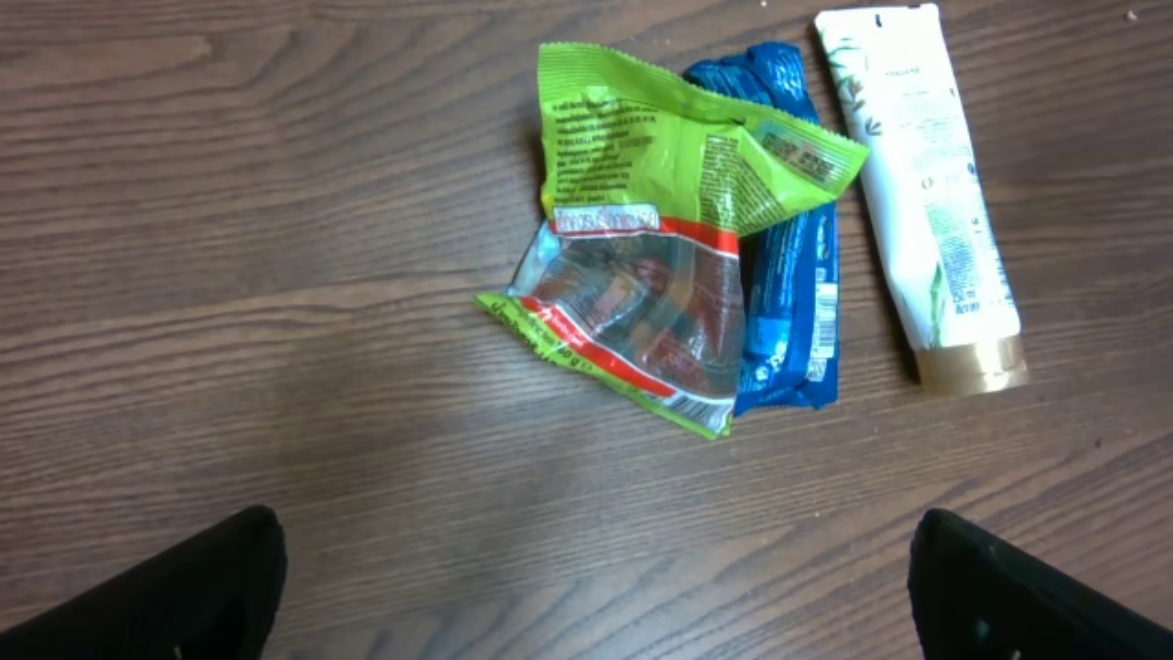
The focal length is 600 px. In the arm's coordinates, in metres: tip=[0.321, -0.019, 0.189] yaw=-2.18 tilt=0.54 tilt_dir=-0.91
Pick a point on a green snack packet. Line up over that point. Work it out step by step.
Green snack packet: pixel (682, 165)
Going straight down, the gripper lands at: (515, 422)
Offset right in the image ≈ 0.063 m
Offset up in the image ≈ 0.111 m
Image right, in the arm's axes = (cos(yaw), sin(yaw)) = (cos(-2.18), sin(-2.18)) = (-0.572, -0.820)
Image up, in the arm's axes = (-sin(yaw), cos(yaw)) = (0.820, -0.572)
Move = offset right × image right + offset up × image up = 0.063 × (-0.572, -0.820) + 0.111 × (0.820, -0.572) = (0.055, -0.115) m
Goal = tip + move = (0.321, -0.019) + (0.055, -0.115) = (0.376, -0.134) m
Length of the move = √(0.055² + (-0.115)²) = 0.127 m
Lined up already (within 0.02 m)? 0.127 ≥ 0.02, so no
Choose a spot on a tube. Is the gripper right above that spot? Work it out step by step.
Tube: pixel (882, 39)
Going straight down, the gripper lands at: (515, 422)
Offset right in the image ≈ 0.191 m
Offset up in the image ≈ 0.204 m
Image right, in the arm's axes = (cos(yaw), sin(yaw)) = (cos(-2.18), sin(-2.18)) = (-0.572, -0.820)
Image up, in the arm's axes = (-sin(yaw), cos(yaw)) = (0.820, -0.572)
Move = offset right × image right + offset up × image up = 0.191 × (-0.572, -0.820) + 0.204 × (0.820, -0.572) = (0.058, -0.273) m
Goal = tip + move = (0.321, -0.019) + (0.058, -0.273) = (0.379, -0.292) m
Length of the move = √(0.058² + (-0.273)²) = 0.279 m
Lined up (within 0.02 m)? 0.279 ≥ 0.02, so no
